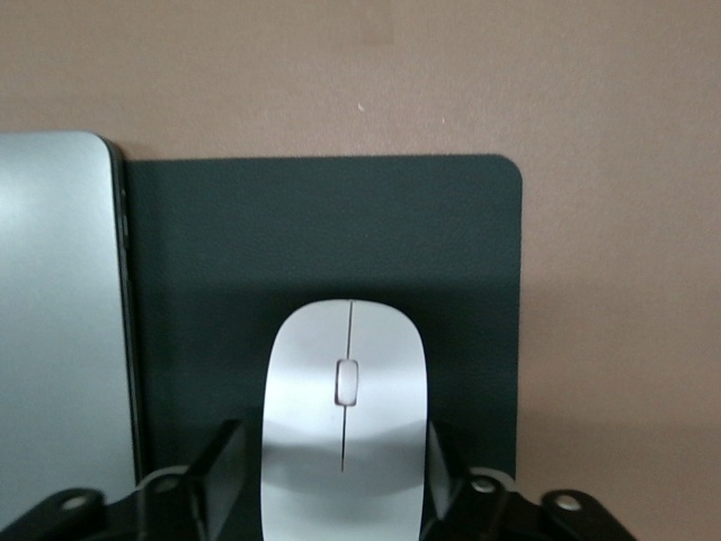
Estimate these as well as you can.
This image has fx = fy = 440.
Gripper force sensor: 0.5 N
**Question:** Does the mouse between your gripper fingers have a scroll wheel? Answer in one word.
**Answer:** Yes

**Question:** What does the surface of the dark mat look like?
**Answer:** It has a fine, leather-like grain.

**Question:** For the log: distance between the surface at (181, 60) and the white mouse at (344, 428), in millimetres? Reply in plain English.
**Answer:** Around 145mm, point to point.

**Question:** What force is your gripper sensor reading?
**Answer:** My gripper force sensor is reading 0.5 N.

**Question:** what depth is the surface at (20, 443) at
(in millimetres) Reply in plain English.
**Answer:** Looks like 163mm.

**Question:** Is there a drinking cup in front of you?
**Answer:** No, there is no drinking cup in view.

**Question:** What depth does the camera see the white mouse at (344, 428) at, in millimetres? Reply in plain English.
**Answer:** 146mm from the camera.

